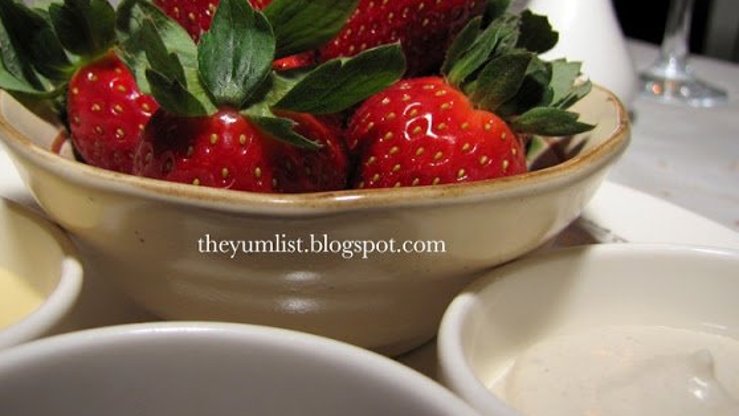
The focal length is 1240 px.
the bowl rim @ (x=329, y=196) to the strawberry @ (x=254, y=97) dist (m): 0.036
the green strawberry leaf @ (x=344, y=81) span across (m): 0.012
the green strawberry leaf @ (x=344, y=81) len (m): 0.033
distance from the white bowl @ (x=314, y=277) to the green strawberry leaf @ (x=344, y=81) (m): 0.048
